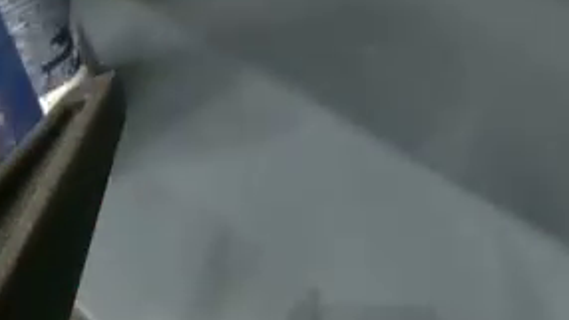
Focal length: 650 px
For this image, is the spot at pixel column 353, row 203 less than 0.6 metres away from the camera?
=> Yep.
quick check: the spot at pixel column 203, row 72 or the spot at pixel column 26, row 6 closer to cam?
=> The spot at pixel column 26, row 6.
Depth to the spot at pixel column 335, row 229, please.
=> 0.258 metres.
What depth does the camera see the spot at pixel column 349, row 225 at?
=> 0.259 metres.
